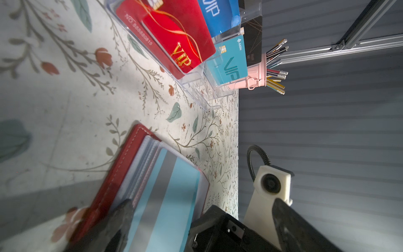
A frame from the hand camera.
**Tell me the gap between the fingertips and the light-blue card at column 170, row 196.**
The distance separating the light-blue card at column 170, row 196 from the fingertips is 36 mm.

